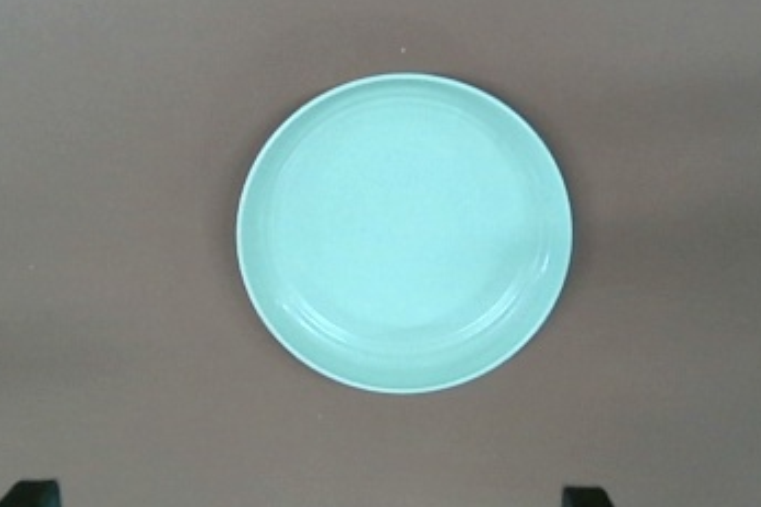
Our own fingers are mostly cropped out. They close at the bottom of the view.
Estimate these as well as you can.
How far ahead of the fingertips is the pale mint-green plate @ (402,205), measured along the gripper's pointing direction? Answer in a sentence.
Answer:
Projected onto the approach axis, the distance from the fingertips to the pale mint-green plate comes to 358 mm.
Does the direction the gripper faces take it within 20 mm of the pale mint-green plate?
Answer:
no
